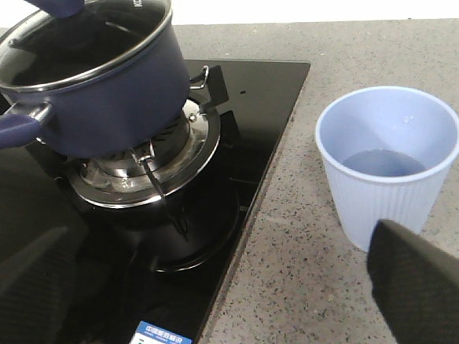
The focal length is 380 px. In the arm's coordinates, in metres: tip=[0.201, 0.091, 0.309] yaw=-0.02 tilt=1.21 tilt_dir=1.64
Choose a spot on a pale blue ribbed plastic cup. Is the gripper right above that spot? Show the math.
Pale blue ribbed plastic cup: at (391, 163)
Going straight down, the gripper lands: below the image
Offset right in the image ≈ 0.097 m
Offset up in the image ≈ 0.138 m
Image right, in the arm's axes = (cos(yaw), sin(yaw)) = (cos(-0.02), sin(-0.02)) = (1.000, -0.020)
Image up, in the arm's axes = (-sin(yaw), cos(yaw)) = (0.020, 1.000)
Move = offset right × image right + offset up × image up = 0.097 × (1.000, -0.020) + 0.138 × (0.020, 1.000) = (0.100, 0.136) m
Goal = tip + move = (0.201, 0.091) + (0.100, 0.136) = (0.301, 0.227) m
Length of the move = √(0.100² + 0.136²) = 0.169 m
Lined up (within 0.02 m)? 0.169 ≥ 0.02, so no
